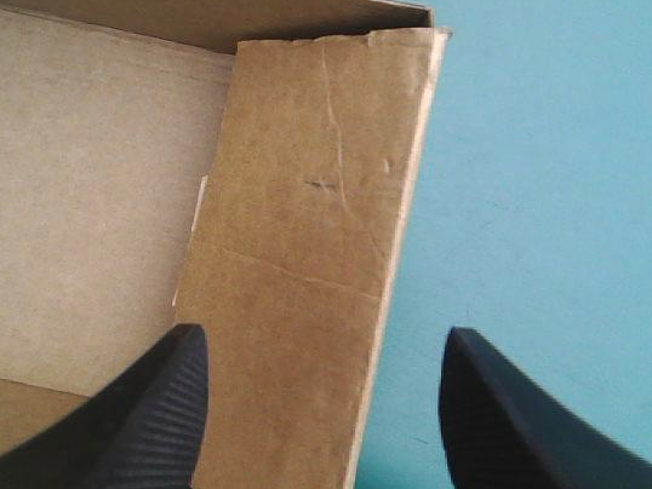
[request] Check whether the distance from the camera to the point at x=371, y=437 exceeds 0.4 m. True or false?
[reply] False
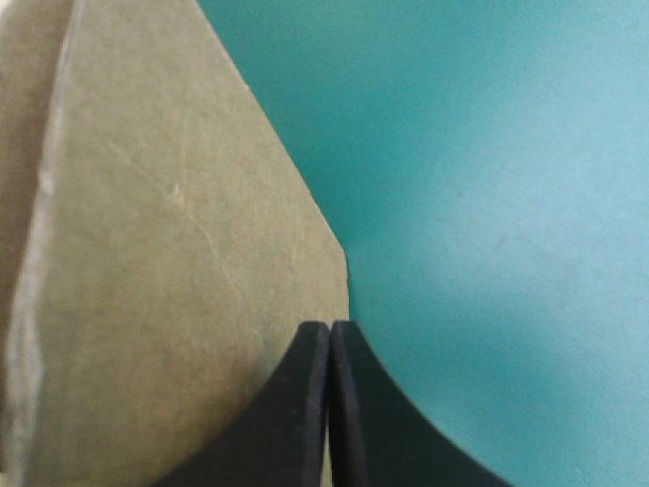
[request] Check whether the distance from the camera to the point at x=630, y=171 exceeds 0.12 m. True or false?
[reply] True
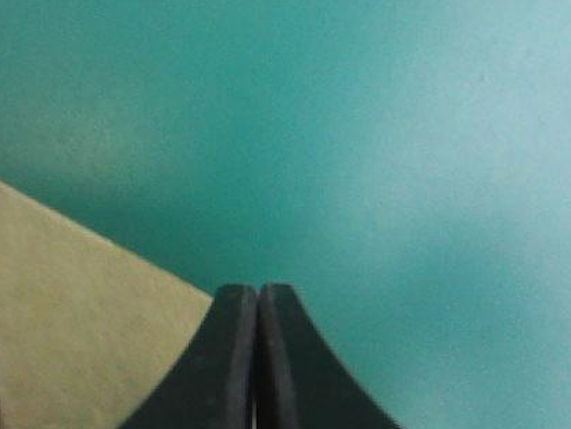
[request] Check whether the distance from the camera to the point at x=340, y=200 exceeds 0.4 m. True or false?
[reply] False
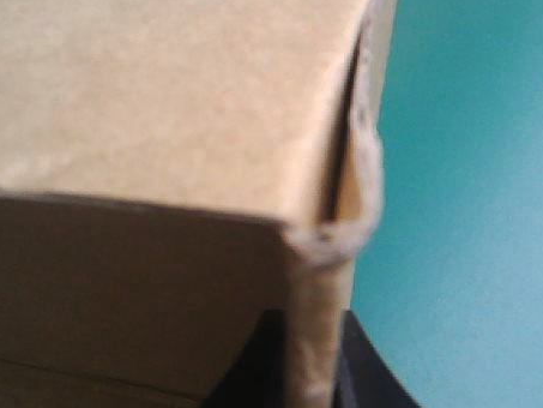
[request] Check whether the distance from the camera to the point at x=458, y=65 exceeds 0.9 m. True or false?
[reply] False
